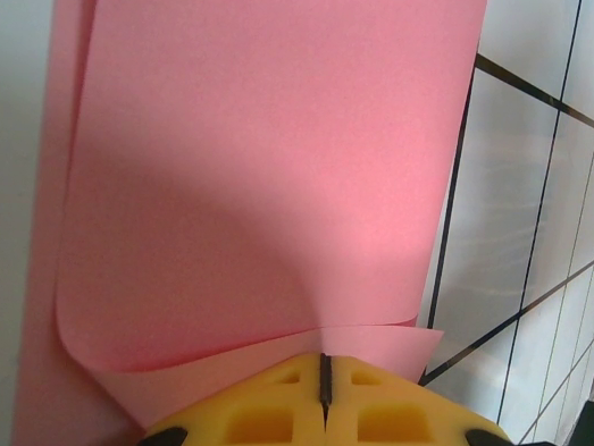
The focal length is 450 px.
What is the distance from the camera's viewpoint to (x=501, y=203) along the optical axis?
16.4 cm

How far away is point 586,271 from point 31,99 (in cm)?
38.6

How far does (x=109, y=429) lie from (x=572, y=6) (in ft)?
0.72

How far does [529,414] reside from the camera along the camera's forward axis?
0.929ft

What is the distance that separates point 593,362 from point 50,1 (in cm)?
60.8

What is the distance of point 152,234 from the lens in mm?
64

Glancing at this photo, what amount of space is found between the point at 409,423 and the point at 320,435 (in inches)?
0.67

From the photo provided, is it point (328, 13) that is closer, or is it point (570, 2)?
point (328, 13)

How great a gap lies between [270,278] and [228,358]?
0.02m

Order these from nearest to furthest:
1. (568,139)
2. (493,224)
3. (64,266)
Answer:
(64,266)
(493,224)
(568,139)

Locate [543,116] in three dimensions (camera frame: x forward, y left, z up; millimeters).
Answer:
(181, -103, 44)

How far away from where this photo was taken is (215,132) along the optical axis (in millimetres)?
68

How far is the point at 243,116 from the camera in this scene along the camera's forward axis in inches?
2.78

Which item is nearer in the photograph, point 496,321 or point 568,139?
point 496,321

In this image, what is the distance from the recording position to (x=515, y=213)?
0.18m

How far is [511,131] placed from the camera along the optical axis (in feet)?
0.51

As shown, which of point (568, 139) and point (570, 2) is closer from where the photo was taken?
point (570, 2)

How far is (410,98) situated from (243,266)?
5.8 centimetres

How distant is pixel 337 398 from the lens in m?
0.07

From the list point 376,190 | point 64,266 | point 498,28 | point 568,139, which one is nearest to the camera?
point 64,266

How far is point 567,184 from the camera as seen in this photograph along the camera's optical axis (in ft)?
0.77

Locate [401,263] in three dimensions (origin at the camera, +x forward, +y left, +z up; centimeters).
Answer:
(11.7, -2.8, -1.1)

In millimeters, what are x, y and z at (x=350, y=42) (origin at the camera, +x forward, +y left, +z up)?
(85, -10, 35)
